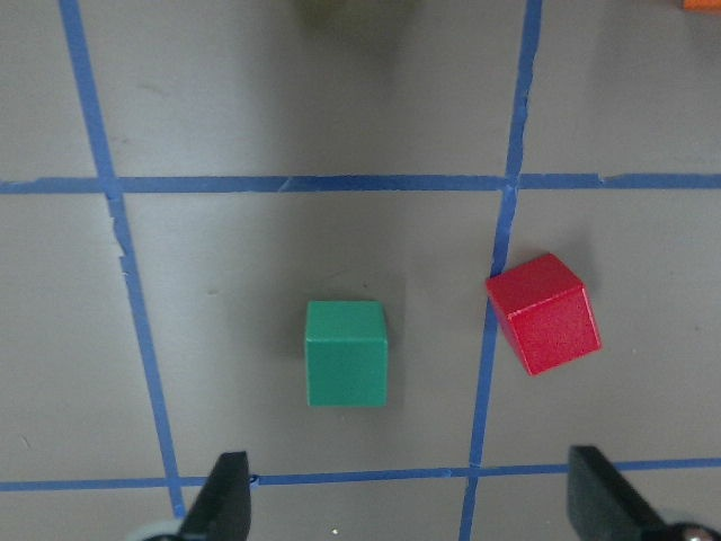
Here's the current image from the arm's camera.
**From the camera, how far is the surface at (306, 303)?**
It's about 349 millimetres away.

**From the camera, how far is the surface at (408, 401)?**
It's about 389 millimetres away.

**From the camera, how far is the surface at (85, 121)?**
It's about 292 millimetres away.

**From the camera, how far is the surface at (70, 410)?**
It's about 375 millimetres away.

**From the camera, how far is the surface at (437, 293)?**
It's about 352 millimetres away.

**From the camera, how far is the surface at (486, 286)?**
It's about 346 millimetres away.

